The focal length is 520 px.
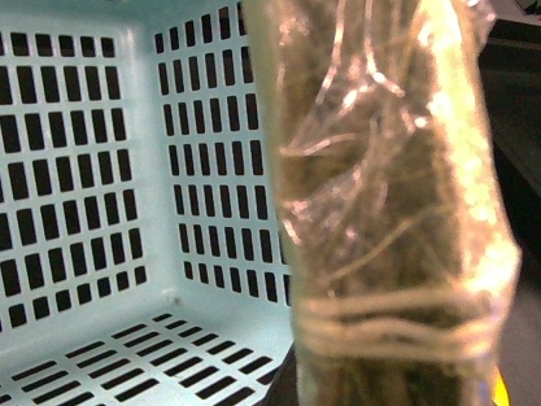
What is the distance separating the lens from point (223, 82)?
0.987 ft

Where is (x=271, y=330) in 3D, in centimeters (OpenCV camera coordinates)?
(0.1, 7.4, 30.5)

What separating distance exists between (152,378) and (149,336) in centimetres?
4.6

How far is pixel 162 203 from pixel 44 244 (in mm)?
78

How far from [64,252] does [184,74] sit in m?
0.14

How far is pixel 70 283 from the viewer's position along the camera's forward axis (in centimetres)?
33.7

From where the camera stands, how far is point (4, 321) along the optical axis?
31.1cm

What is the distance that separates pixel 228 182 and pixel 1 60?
0.14 m

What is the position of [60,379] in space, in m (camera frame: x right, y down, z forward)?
(-0.114, 0.096, 0.288)

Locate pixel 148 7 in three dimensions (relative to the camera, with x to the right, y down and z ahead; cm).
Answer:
(-7.3, -11.8, 31.4)

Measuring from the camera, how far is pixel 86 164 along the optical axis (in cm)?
33.2

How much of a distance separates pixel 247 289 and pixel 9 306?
0.458 ft

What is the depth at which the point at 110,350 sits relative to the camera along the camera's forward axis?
31.3 cm

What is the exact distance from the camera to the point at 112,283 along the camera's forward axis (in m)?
0.35

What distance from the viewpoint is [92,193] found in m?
0.34

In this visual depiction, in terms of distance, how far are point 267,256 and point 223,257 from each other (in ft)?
0.12

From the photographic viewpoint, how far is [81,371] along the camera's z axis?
29.2 centimetres

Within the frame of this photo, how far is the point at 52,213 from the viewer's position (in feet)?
1.07
